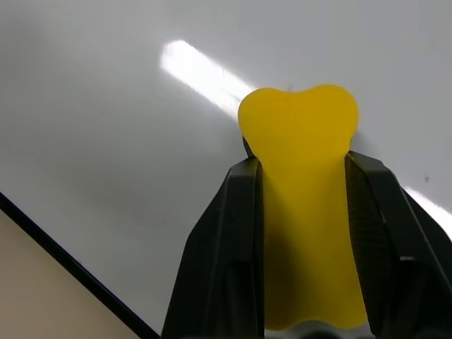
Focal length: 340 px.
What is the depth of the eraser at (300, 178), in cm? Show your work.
Physical span ≈ 6.4 cm
Opposite edges: (296, 91), (307, 320)
Span in pixels = √((307 - 296)² + (320 - 91)²) = 229 px
Distance = focal length × physical span / span in pixels = 340 × 6.4 / 229 = 9.5 cm
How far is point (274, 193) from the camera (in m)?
0.09
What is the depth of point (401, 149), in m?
0.13
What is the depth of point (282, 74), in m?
0.14
